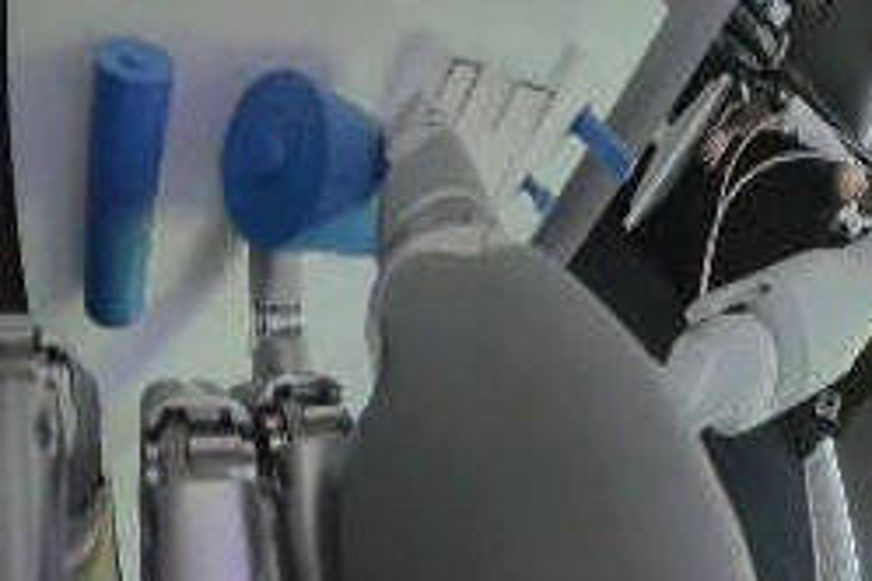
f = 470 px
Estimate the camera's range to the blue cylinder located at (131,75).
It's roughly 0.067 m from the lens.
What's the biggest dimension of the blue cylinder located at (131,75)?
It measures roughly 0.048 m.
